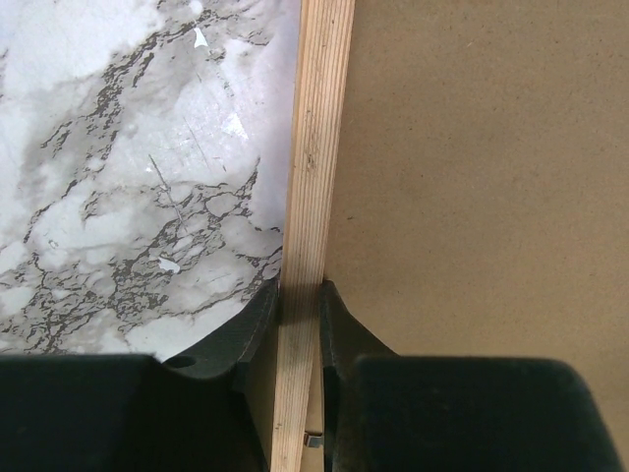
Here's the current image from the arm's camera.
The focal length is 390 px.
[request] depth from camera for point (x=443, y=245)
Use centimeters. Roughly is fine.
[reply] 15
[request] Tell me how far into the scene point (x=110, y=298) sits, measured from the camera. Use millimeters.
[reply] 163
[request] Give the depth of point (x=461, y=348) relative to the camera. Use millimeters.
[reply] 165
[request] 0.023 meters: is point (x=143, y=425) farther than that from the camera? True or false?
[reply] True
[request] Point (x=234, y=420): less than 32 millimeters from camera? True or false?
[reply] False
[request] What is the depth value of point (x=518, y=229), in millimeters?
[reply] 144
